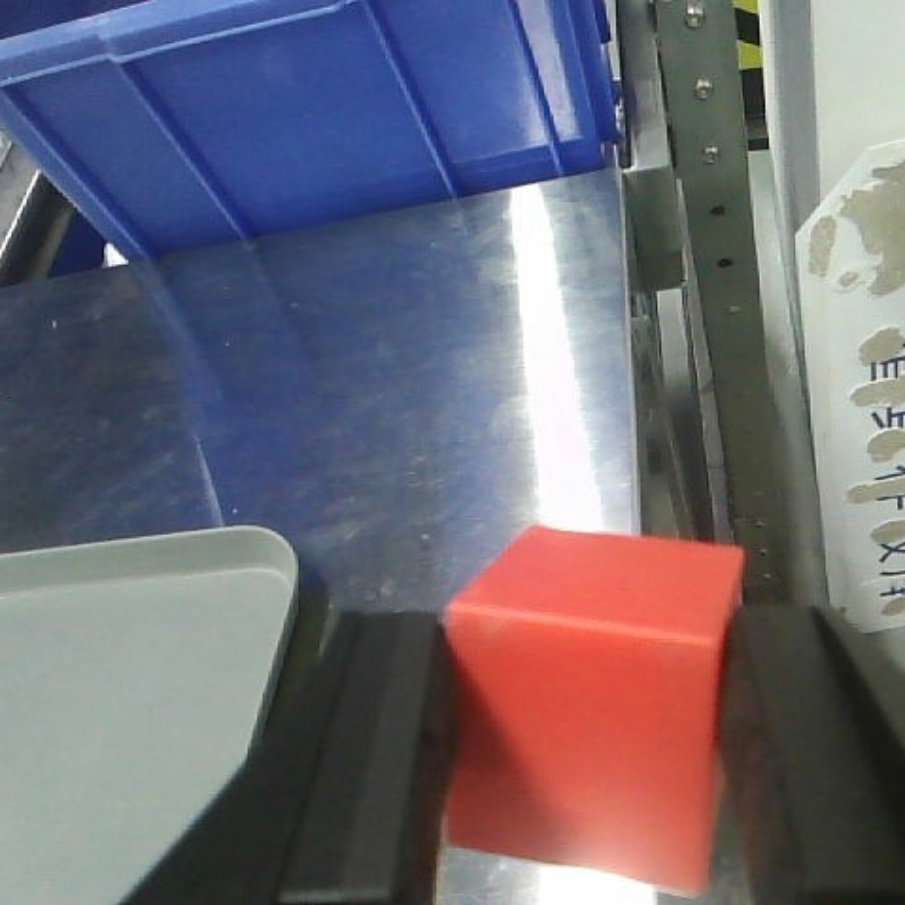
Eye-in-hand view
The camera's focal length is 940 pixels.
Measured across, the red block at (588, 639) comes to 3.0 cm.
